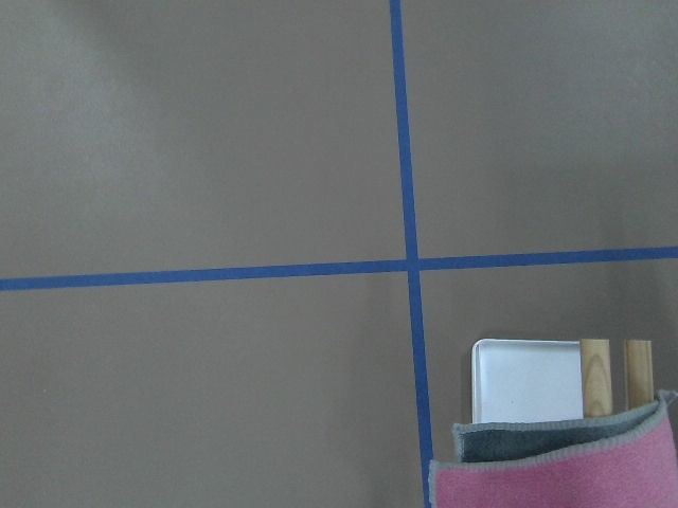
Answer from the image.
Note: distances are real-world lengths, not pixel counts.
Say how far point (x=194, y=92) is from point (x=616, y=56). No need to be exact. About 15in
Say how far point (x=192, y=354) is from point (x=345, y=97). No need to be exact. About 10in
Say how far point (x=394, y=166) is from point (x=112, y=26). No need to be exact. About 11in
How far off is point (x=112, y=26) from whoever took this picture? No need to be exact. About 18in
